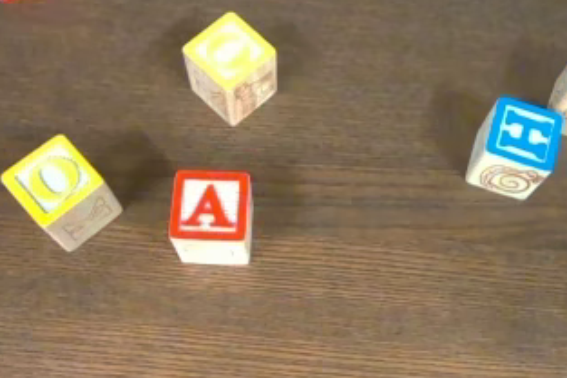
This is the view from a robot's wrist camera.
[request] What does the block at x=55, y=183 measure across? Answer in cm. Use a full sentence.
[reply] Side to side, the width of the block at x=55, y=183 is about 4.1cm.
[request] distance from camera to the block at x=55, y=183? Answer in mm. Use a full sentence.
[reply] In camera coordinates, the block at x=55, y=183 has a depth of 235mm.
